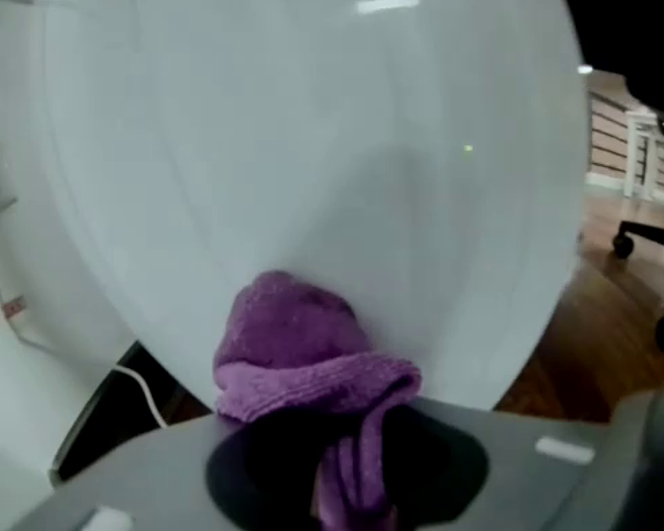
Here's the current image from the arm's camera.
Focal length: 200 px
- depth reading for point (446, 387): 13 centimetres
- greater camera distance (point (473, 344), point (211, 341)): point (211, 341)
- point (215, 338)/point (338, 175) farther from lens: point (215, 338)
